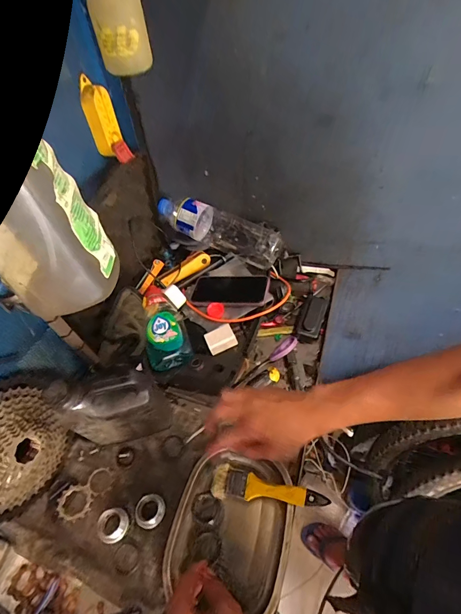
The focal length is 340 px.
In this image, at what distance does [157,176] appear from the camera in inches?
29.53

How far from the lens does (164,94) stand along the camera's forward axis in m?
0.64

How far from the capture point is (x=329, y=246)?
77.4 centimetres

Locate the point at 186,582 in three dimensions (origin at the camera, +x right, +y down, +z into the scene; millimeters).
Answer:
(-47, 296, 366)

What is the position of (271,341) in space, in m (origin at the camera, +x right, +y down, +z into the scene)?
(0.084, 0.071, 0.690)

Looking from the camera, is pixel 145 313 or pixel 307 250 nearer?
pixel 145 313

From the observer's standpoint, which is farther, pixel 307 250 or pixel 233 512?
pixel 307 250

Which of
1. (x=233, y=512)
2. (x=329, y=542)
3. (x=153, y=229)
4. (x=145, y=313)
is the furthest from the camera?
(x=329, y=542)

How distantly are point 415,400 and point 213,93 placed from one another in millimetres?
601

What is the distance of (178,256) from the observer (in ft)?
2.58

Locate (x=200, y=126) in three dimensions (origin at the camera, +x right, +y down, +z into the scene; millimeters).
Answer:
(-59, -354, 666)

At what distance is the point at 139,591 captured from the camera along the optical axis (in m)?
0.45

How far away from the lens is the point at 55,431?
1.733 ft

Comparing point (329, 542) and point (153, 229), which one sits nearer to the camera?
point (153, 229)

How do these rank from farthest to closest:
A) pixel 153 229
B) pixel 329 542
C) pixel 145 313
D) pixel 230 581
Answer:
pixel 329 542 > pixel 153 229 > pixel 145 313 > pixel 230 581

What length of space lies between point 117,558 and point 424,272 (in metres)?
0.76

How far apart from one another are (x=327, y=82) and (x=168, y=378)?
56.5 cm

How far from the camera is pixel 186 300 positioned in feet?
2.21

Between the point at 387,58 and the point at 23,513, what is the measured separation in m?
0.80

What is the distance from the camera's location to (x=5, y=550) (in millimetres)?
467

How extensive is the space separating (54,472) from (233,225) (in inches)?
21.36

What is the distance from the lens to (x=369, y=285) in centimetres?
80.6

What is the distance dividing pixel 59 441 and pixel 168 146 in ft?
1.93
